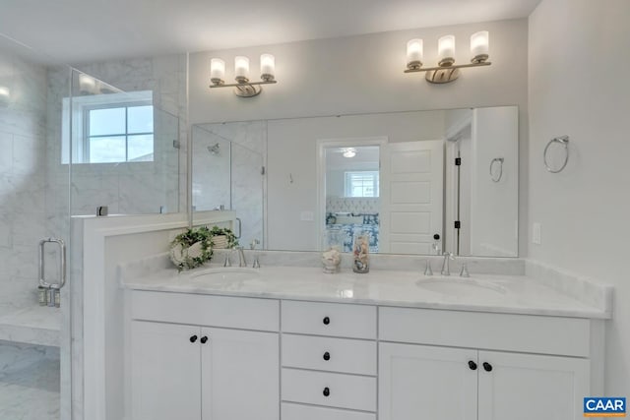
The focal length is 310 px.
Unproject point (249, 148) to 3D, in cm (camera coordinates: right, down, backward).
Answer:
(-47, -45, -220)

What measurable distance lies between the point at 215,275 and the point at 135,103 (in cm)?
144

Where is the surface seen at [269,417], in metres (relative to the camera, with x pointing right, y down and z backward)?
(-0.22, 1.01, -1.49)

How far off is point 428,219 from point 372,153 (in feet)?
1.81

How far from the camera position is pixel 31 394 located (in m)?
2.05

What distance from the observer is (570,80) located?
4.62 ft

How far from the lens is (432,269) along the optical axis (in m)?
1.90

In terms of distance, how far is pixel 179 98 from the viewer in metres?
2.31

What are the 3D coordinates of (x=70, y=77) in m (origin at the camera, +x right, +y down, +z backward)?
(-1.53, -0.83, -1.92)

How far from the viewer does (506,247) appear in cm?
185

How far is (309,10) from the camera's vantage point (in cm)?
177

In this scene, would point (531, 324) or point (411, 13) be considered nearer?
point (531, 324)

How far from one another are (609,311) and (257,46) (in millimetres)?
2396

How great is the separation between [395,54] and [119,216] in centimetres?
194

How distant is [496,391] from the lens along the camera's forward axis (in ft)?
4.21

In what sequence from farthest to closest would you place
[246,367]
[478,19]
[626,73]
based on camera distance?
[478,19] → [246,367] → [626,73]

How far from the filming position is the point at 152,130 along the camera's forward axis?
2.26 meters

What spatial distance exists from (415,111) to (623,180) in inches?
43.2

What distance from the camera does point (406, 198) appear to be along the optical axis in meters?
1.94

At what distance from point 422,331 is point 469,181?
3.35 ft

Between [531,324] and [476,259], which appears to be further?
[476,259]

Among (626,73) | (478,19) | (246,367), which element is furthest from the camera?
(478,19)
